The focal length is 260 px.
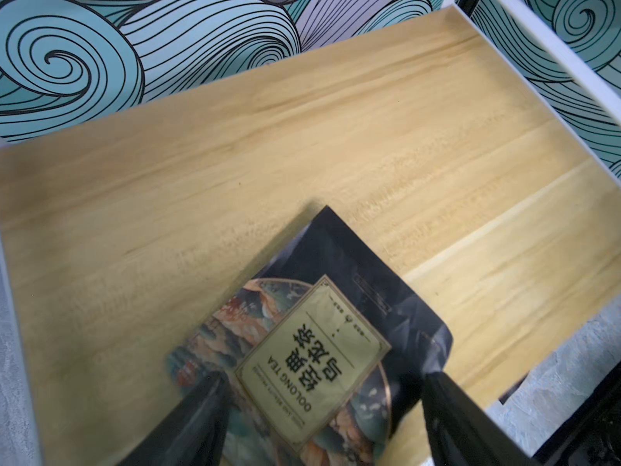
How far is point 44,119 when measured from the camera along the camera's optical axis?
1.294 ft

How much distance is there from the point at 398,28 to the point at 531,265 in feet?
0.53

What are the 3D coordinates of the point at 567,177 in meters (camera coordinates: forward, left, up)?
(0.141, -0.148, 0.030)

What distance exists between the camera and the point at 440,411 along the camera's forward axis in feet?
0.26

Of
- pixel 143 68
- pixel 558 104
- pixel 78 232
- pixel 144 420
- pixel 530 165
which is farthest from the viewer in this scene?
pixel 558 104

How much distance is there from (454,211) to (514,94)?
3.80 inches

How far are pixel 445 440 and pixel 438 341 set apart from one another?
0.095 ft

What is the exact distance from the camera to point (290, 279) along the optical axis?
104mm

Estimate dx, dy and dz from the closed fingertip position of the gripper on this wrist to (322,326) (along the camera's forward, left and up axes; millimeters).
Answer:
(3, 2, 19)

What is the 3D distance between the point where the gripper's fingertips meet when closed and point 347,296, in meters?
0.03

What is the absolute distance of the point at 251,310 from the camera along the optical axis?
0.10 metres

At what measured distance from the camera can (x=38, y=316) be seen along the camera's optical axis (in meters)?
0.11

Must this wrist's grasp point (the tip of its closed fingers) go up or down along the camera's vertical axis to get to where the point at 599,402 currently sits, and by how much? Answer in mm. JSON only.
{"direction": "down", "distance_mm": 205}

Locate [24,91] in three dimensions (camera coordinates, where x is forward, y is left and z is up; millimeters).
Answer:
(362, 364, 170)

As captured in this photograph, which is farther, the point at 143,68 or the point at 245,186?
the point at 143,68

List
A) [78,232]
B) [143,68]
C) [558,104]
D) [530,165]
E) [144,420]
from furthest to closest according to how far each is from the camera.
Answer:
[558,104]
[143,68]
[530,165]
[78,232]
[144,420]

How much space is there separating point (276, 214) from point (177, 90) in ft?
1.43

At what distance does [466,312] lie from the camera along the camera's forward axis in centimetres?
11.4

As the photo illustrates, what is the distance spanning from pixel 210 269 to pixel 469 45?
21.1 centimetres

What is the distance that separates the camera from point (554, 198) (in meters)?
0.14

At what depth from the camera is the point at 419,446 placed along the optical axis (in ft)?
0.32

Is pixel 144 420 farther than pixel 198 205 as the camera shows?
No

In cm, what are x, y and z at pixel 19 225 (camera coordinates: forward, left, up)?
(11.9, 12.3, 0.3)

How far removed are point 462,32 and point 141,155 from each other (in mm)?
216

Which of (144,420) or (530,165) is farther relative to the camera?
(530,165)

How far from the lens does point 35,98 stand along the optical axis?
37.1cm

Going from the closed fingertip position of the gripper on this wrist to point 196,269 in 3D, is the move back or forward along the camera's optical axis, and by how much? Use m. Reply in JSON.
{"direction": "forward", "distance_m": 0.021}
